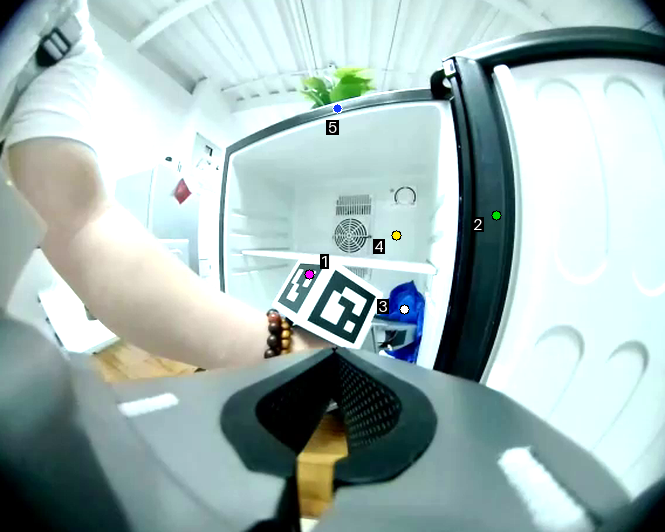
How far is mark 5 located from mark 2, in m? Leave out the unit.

0.227

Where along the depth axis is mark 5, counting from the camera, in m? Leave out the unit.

0.188

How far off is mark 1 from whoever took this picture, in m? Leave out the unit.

0.170

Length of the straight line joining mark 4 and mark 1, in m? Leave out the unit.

0.268

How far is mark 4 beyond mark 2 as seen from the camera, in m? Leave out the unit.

0.281

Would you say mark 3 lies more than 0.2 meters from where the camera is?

yes

